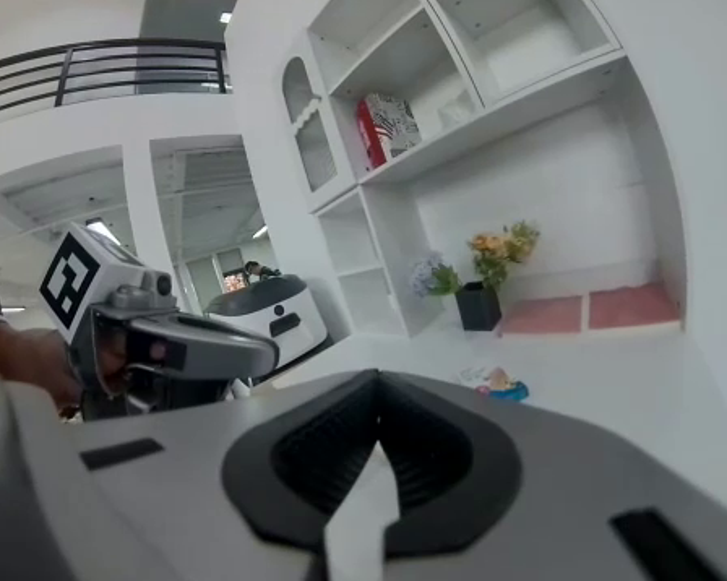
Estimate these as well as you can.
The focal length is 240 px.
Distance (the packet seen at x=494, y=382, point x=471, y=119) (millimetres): 524
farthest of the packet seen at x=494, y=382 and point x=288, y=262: point x=288, y=262
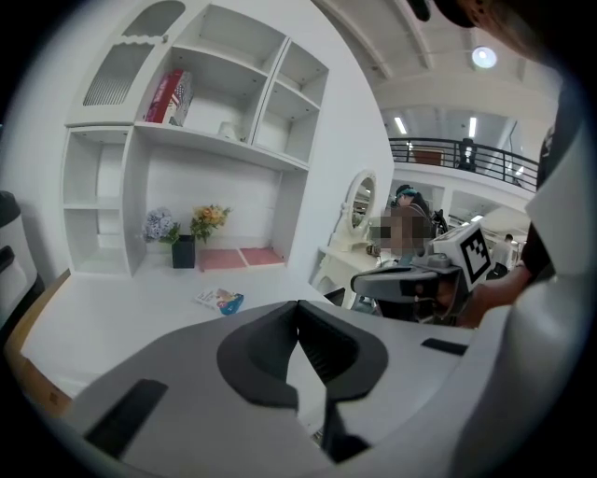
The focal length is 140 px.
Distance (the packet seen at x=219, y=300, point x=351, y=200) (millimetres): 1286
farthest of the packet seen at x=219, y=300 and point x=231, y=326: packet seen at x=219, y=300
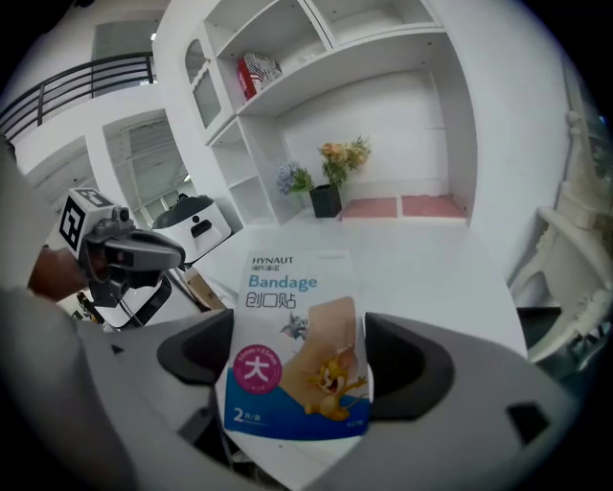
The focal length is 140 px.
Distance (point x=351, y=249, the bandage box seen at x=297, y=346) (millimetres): 310
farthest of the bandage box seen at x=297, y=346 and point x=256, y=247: point x=256, y=247
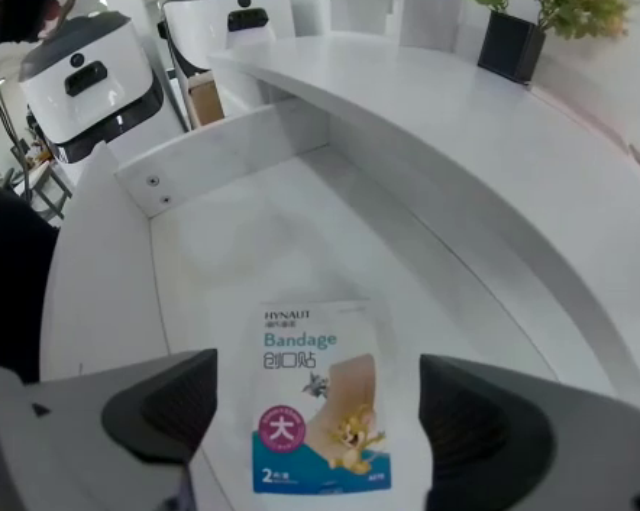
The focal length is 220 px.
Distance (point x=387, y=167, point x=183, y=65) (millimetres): 1027
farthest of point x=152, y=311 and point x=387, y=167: point x=387, y=167
